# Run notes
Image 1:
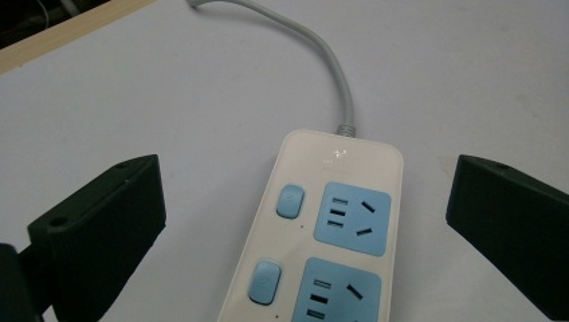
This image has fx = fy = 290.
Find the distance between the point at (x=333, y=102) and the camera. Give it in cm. 23.0
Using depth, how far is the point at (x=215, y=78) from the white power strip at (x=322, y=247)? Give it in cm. 18.2
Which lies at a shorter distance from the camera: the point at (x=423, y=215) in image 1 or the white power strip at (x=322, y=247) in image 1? white power strip at (x=322, y=247) in image 1
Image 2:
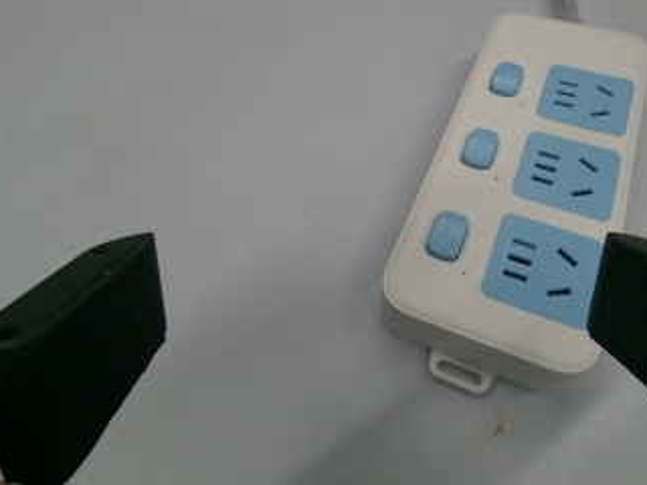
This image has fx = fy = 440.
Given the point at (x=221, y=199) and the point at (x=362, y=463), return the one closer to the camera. point at (x=362, y=463)
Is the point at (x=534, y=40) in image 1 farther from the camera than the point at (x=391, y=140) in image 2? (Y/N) Y
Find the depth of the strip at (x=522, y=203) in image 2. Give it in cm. 15.5
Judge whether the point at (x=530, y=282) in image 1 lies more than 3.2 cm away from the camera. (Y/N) Y
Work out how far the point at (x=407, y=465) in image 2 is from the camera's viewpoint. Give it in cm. 14.6
